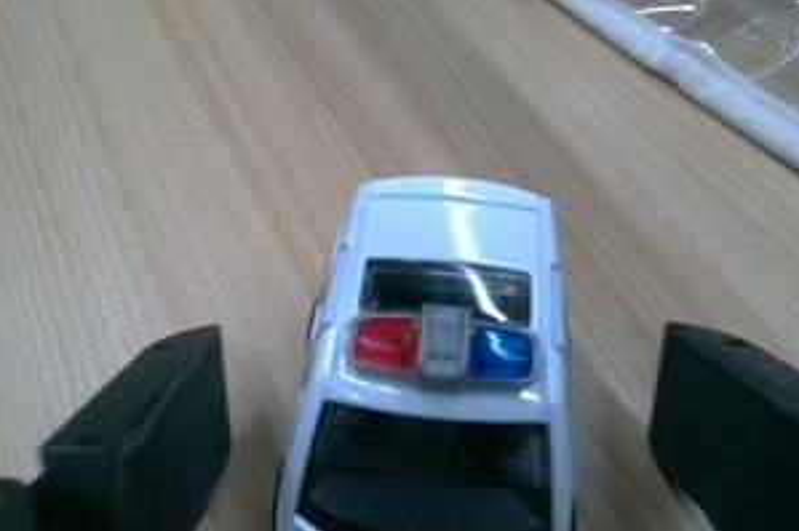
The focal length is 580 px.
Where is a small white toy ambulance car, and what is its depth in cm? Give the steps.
Pixel: (431, 398)
Endpoints: (297, 406), (567, 406)
Apparent size = 567 − 297 = 270 px
True size ≈ 3.3 cm
Distance from the camera = focal length × true size / apparent size = 580 × 3.3 / 270 = 7.1 cm
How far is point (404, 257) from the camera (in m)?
0.080
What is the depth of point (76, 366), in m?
0.113
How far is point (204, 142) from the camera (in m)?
0.142
